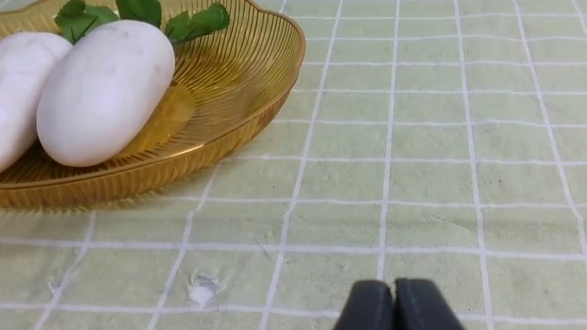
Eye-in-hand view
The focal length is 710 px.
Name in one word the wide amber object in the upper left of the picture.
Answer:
Dish
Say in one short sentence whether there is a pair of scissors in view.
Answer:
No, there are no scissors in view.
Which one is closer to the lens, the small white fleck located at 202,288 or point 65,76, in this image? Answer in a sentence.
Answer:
Comparing the small white fleck located at 202,288 and point 65,76, the smaller distance from the camera belongs to the small white fleck located at 202,288.
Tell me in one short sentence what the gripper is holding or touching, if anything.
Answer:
The gripper isn't holding anything.
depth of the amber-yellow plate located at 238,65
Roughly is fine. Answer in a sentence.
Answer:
The distance from the camera to the amber-yellow plate located at 238,65 is 52 centimetres.
